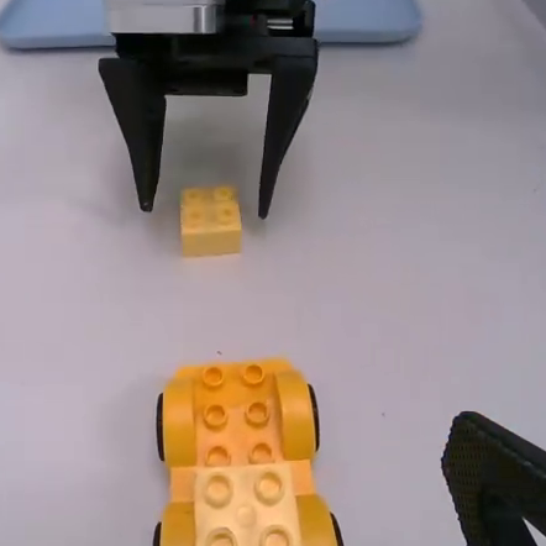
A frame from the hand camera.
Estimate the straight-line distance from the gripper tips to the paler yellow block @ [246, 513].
That's about 69 millimetres.

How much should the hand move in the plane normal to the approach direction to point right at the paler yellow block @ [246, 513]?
Move 10 millimetres to the right and 61 millimetres down.

